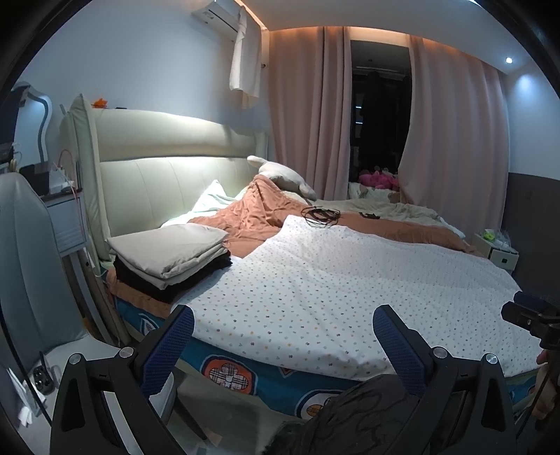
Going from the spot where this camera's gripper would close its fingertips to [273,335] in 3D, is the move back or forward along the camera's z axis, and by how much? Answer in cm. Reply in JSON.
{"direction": "forward", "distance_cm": 25.5}

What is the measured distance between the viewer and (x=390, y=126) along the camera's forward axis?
1955mm

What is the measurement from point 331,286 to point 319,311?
11.5 centimetres

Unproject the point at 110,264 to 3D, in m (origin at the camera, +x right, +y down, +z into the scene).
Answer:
(-0.628, 0.078, 0.606)

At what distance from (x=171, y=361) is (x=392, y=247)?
96.6cm

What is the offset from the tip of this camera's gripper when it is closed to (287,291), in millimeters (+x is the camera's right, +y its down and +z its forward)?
(15, 82, 386)

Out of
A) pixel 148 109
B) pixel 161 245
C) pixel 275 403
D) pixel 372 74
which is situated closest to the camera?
pixel 275 403

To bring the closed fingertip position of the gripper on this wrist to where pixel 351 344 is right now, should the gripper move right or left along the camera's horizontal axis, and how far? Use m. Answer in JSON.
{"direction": "right", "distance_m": 0.132}

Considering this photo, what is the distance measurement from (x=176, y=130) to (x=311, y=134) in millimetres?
1193

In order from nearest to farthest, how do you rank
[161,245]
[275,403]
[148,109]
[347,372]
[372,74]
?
[347,372]
[275,403]
[161,245]
[148,109]
[372,74]

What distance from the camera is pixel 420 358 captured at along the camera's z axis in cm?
6.2

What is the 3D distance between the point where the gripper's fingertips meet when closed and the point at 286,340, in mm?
287

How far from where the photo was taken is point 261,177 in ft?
4.083

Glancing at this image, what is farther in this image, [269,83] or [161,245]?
[269,83]

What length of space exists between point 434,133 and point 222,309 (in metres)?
2.092

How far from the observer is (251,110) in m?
1.773

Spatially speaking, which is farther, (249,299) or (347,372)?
(249,299)

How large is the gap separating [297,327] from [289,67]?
226.3cm

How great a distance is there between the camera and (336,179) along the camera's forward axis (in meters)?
1.802

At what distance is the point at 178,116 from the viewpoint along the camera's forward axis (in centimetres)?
97.8

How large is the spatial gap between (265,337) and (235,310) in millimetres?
97

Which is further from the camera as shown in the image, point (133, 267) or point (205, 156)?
point (205, 156)

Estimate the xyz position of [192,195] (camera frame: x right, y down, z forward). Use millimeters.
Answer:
(-502, -273, 1124)

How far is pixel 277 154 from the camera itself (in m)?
1.945

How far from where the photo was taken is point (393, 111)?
74.02 inches

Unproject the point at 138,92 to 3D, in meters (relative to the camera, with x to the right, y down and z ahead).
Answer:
(-0.757, -0.801, 0.740)

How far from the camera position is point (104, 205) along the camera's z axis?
596mm
